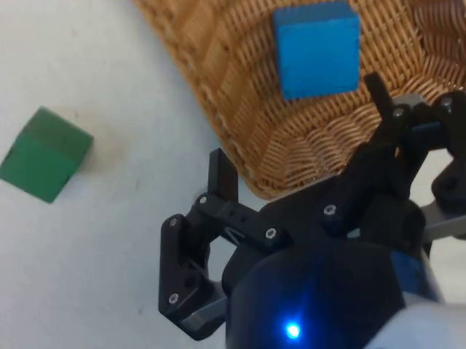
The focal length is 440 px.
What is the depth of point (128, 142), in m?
0.393
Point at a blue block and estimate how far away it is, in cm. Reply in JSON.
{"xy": [317, 48], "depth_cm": 28.1}
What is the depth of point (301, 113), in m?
0.367
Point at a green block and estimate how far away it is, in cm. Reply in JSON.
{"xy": [45, 155], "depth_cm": 34.1}
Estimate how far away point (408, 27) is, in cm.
32.8
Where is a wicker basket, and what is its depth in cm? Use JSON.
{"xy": [218, 65], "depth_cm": 31.8}
